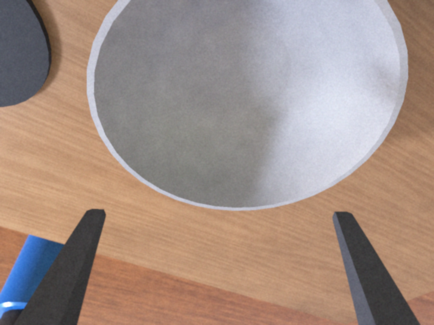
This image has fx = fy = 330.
I'd like to know which is nearer the camera: the spot at (41, 121) or the spot at (162, 91).
Answer: the spot at (162, 91)
Estimate depth: the spot at (334, 34).
Answer: 15.2 centimetres
does the spot at (269, 289) exceed 80 centimetres in distance from the camera
Yes or no?
Answer: no
Need depth of the bowl @ (245, 94) from the camera.
Answer: 18.9 centimetres
Say which is nearer to the lens: the spot at (334, 254) or the spot at (242, 198).
Answer: the spot at (242, 198)
What's the depth of the spot at (284, 270) in this frame?
Answer: 34.8 centimetres
